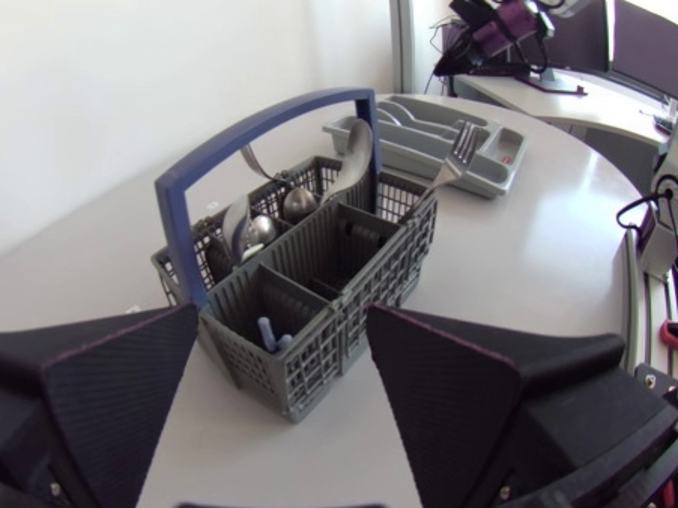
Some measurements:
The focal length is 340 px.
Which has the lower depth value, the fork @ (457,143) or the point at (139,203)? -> It looks like the fork @ (457,143) is nearer.
